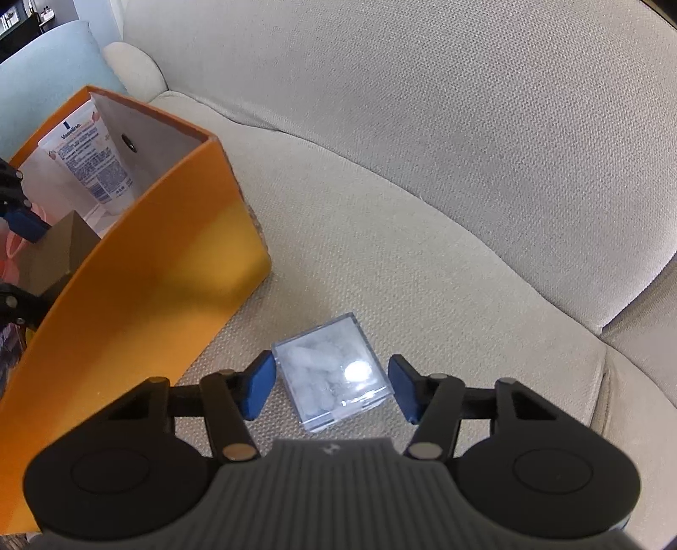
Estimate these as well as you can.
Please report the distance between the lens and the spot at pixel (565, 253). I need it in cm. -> The depth is 19.1 cm.
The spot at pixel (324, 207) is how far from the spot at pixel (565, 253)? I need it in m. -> Roughly 0.194 m.
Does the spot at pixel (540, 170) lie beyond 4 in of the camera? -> Yes.
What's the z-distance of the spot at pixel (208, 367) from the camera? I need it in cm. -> 18.0 cm from the camera.
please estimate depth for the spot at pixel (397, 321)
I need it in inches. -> Maybe 7.8 in.
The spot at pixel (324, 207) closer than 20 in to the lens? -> Yes.
